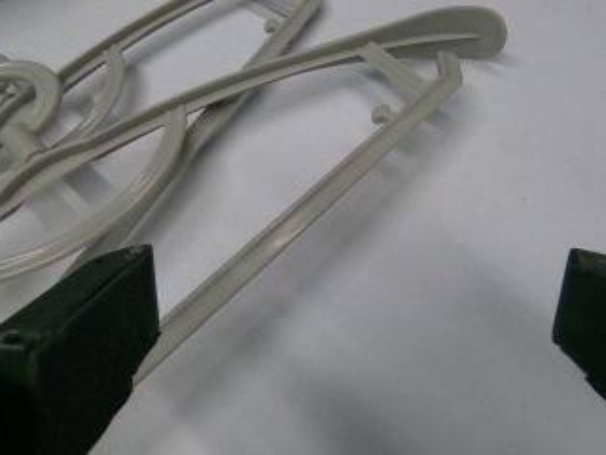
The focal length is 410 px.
Is the surface at <154, 182> less than 0.25 m from the camera? Return a boolean.
Answer:
true
Tell me how far into the scene the surface at <381, 239> sits, measured from the camera. Report lengths in m. A rough figure will do.
Answer:
0.17
Distance of the surface at <50, 35> from the lens in m? A rough figure will do.
Answer:
0.28
the depth at the surface at <91, 418> in m? A rough figure will do.
Answer:
0.07
need distance the surface at <50, 35> to the surface at <91, 418>
Report lengths in m. A rough figure will do.
Answer:
0.30
what is distance of the surface at <529, 399> to the camera
Report lengths in m. A rough figure will do.
Answer:
0.13
